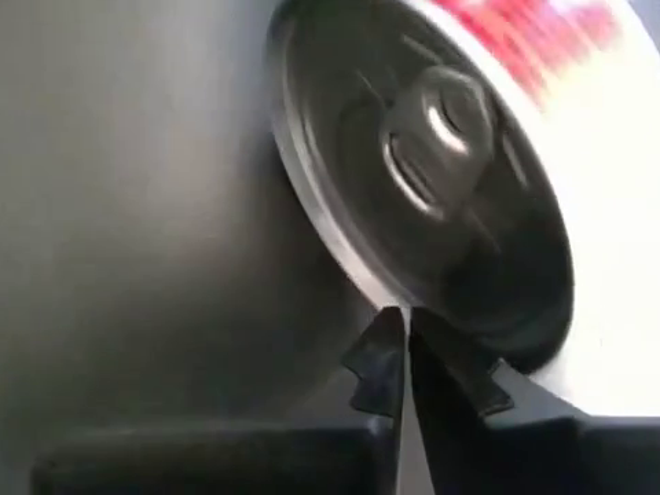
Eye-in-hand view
The spot at column 547, row 418 or the tilted tin at column 472, row 193, which one's closer?
the spot at column 547, row 418
The spot at column 268, row 337 or the spot at column 392, row 73, which one's closer?
the spot at column 392, row 73
The spot at column 66, row 66 or the spot at column 495, row 175, which one's closer?
the spot at column 495, row 175
depth of the spot at column 37, row 173
No need to be exact. Don't use digits.
one hundred seventeen millimetres
I want to know how far the spot at column 348, row 299 is from the camera. No need to be exact. Don't use digits.
one hundred thirty-six millimetres
how far is the spot at column 495, row 175 from the tilted tin at column 472, row 193 in real life
No need to be exact. Don't use digits.
eight millimetres
I need the actual distance from the spot at column 547, row 418 to the spot at column 268, row 337, not the on-screen one. No need to be exact. Don't use digits.
eighty-seven millimetres
